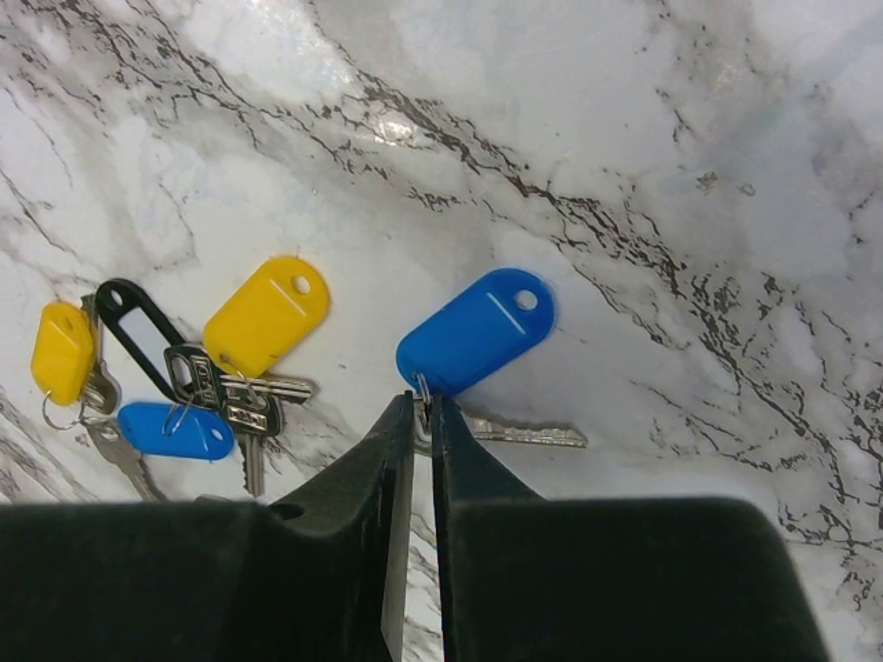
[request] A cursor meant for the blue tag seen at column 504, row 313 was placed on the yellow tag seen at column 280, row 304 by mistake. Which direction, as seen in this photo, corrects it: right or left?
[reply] Right
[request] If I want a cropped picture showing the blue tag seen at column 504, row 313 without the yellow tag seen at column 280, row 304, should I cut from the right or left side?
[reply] Left
